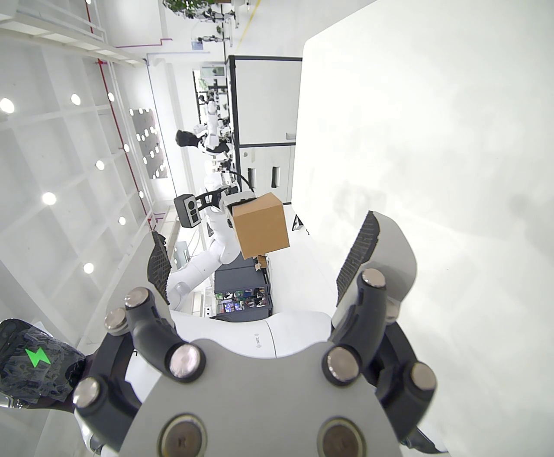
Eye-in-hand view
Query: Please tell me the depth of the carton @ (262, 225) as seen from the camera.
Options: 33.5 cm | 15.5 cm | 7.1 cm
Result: 33.5 cm
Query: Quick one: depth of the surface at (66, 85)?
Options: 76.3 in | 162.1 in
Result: 162.1 in
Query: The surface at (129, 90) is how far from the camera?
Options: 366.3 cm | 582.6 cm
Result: 582.6 cm
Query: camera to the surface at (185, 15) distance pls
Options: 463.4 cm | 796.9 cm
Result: 463.4 cm
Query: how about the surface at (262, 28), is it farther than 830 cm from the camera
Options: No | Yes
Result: No
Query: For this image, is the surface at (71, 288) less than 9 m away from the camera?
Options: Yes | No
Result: Yes
